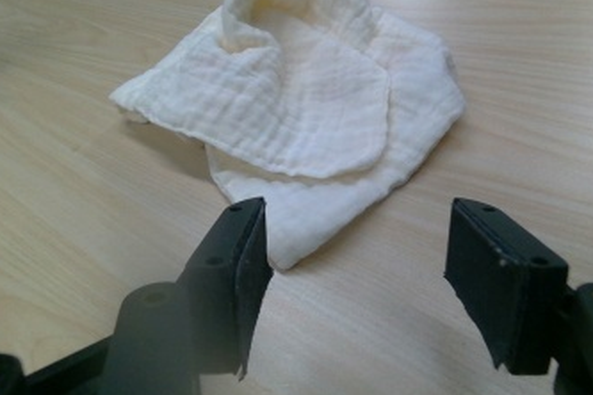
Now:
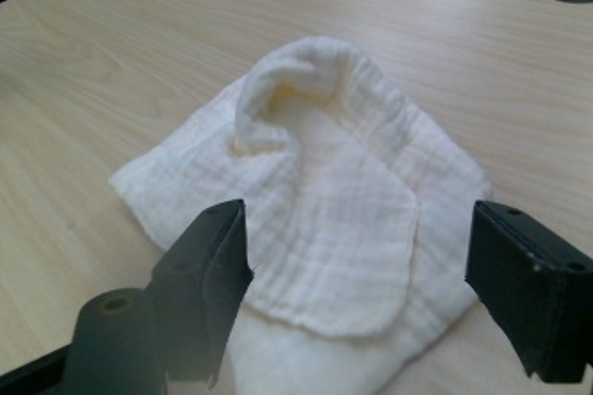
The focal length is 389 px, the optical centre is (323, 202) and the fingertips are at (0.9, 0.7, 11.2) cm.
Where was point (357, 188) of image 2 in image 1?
[335, 71]
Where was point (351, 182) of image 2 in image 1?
[329, 67]
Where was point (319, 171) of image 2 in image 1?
[300, 67]
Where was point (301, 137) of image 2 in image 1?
[282, 42]
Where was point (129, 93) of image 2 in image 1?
[116, 49]
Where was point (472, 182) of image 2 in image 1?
[432, 46]
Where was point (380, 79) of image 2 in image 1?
out of view
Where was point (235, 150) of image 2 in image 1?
[225, 48]
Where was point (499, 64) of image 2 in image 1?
out of view
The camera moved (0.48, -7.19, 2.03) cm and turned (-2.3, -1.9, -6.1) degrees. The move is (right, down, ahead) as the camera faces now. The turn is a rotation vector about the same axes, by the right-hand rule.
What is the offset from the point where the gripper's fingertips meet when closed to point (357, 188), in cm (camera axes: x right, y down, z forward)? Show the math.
Same point in image 1: (335, 71)
Lens distortion: small
Without the rotation = (335, 71) rotated by (2.3, 1.9, 6.1) degrees = (363, 56)
Disparity in y = 56 − 188 = -132 px
Pixels from centre = 56 − 202 = -146 px
Depth = (focal length × move down − pixels from centre × move ahead) ÷ disparity = (389 × (-7.19) − (-146) × 2.03) ÷ (-132) = (-2796.91 − (-296.38)) ÷ (-132) = -2500.53 ÷ (-132) = 18.9 cm
Right of the camera = (x − centre x) × depth ÷ focal length = (357 − 323) × 18.9 ÷ 389 = 1.7 cm
Down from the camera = (y − centre y) × depth ÷ focal length = (188 − 202) × 18.9 ÷ 389 = -0.7 cm
Offset = (right, down, depth) − fingertips = (1.7, -0.7, 18.9) − (0.9, 0.7, 11.2) = (0.8, -1.4, 7.7) cm
Would the fingertips close on that exact spot? no
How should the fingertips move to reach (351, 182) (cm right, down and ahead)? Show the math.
Same point in image 1: (329, 67)
Lens distortion: small
Without the rotation = (329, 67) rotated by (2.3, 1.9, 6.1) degrees = (357, 51)
Disparity in y = 51 − 182 = -131 px
Pixels from centre = 51 − 202 = -151 px
Depth = (focal length × move down − pixels from centre × move ahead) ÷ disparity = (389 × (-7.19) − (-151) × 2.03) ÷ (-131) = (-2796.91 − (-306.53)) ÷ (-131) = -2490.38 ÷ (-131) = 19.0 cm
Right of the camera = (x − centre x) × depth ÷ focal length = (351 − 323) × 19.0 ÷ 389 = 1.4 cm
Down from the camera = (y − centre y) × depth ÷ focal length = (182 − 202) × 19.0 ÷ 389 = -1.0 cm
Offset = (right, down, depth) − fingertips = (1.4, -1.0, 19.0) − (0.9, 0.7, 11.2) = (0.5, -1.7, 7.8) cm
Would the fingertips close on that exact spot? no
